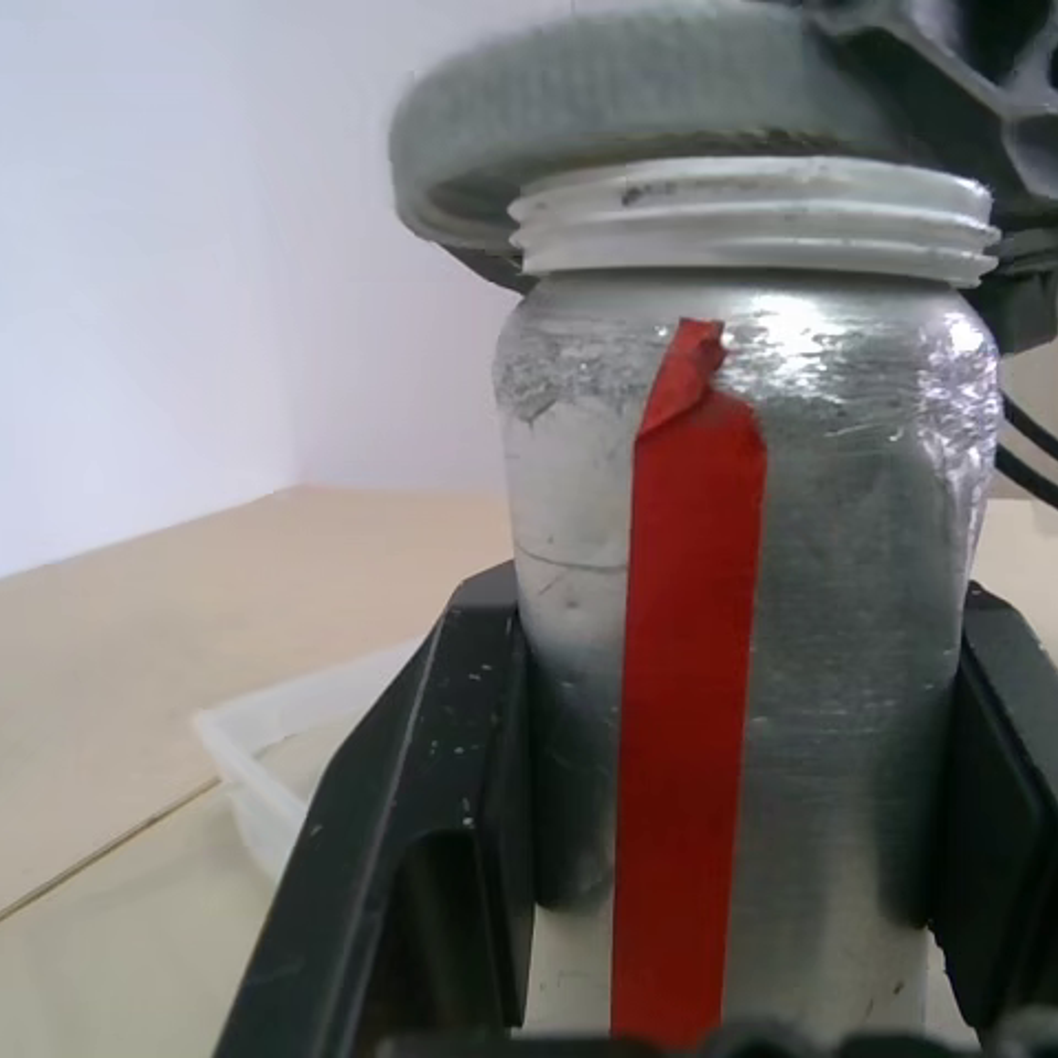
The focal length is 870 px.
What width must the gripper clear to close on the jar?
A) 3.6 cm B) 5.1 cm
A) 3.6 cm
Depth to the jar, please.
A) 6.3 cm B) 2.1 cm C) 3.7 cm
A) 6.3 cm
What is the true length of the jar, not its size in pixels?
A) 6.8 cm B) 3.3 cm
A) 6.8 cm
